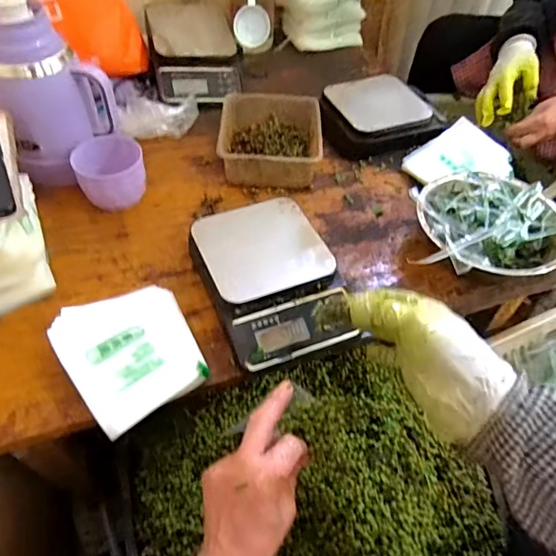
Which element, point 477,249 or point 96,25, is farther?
point 96,25

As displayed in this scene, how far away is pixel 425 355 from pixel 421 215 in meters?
0.321

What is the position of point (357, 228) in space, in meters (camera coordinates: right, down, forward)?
(0.112, -0.069, 0.664)

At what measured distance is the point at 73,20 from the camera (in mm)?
755

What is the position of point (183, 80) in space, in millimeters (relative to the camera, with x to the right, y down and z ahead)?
(-169, -349, 852)

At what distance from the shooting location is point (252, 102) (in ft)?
2.563

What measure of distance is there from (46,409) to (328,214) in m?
0.445

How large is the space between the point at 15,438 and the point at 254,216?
35.7cm

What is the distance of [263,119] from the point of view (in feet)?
2.611

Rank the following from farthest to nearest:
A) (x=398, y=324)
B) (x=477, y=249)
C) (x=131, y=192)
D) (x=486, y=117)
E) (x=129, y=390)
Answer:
(x=486, y=117)
(x=131, y=192)
(x=477, y=249)
(x=129, y=390)
(x=398, y=324)

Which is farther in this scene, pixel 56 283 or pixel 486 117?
pixel 486 117

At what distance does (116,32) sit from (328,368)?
0.667m

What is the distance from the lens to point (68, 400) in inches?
19.11

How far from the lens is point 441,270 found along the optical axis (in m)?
0.613

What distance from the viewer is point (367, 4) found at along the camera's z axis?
45.02 inches

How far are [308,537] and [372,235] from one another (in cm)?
39.8

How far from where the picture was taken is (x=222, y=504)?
328 millimetres

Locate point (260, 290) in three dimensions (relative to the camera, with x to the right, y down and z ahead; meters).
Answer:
(-0.019, 0.014, 0.527)

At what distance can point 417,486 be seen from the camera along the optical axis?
480 mm

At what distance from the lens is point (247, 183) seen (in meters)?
0.696

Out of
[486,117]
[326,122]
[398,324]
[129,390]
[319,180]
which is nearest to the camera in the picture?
[398,324]

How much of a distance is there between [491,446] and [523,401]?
0.121 ft
